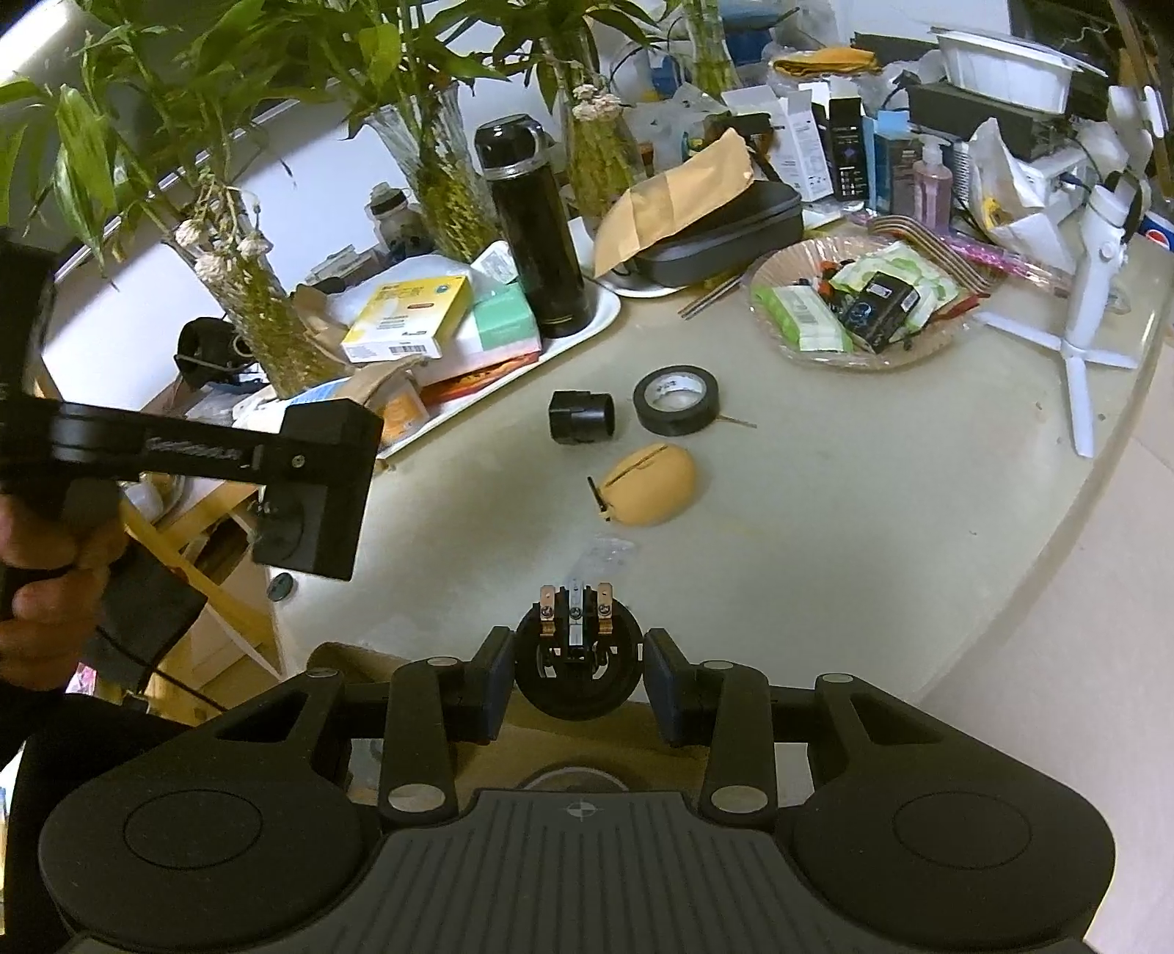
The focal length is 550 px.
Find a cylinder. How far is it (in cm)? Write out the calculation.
Location: (582, 417)
Edge pixels: (548, 417), (615, 417)
Size in the image = 615 − 548 = 67 px
Real size ≈ 5.3 cm
Distance = focal length × real size / size in the image = 550 × 5.3 / 67 = 43.5 cm
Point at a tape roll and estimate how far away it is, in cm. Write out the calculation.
Location: (676, 400)
Edge pixels: (633, 401), (720, 401)
Size in the image = 720 − 633 = 87 px
Real size ≈ 7.1 cm
Distance = focal length × real size / size in the image = 550 × 7.1 / 87 = 44.9 cm
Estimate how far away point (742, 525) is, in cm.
36.9
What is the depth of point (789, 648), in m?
0.31
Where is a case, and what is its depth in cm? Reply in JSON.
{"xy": [734, 240], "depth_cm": 50.6}
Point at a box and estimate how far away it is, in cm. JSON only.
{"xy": [320, 488], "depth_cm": 20.6}
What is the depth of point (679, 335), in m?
0.53
